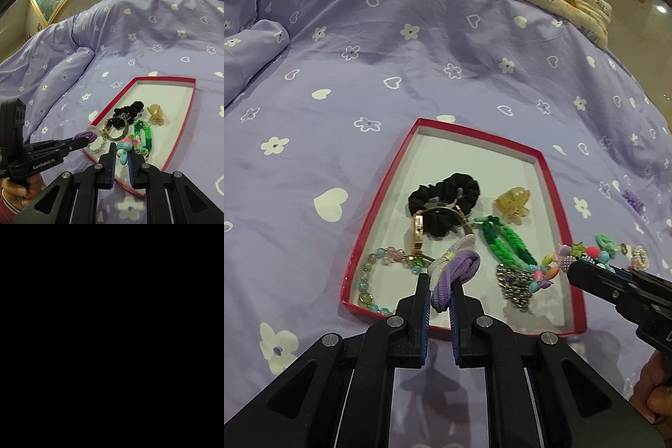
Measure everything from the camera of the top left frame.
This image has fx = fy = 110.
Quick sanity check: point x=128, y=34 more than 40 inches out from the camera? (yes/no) no
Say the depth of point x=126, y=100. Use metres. 0.324
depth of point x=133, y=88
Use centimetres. 35.3
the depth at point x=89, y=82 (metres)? 0.541
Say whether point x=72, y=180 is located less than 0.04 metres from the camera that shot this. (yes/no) no
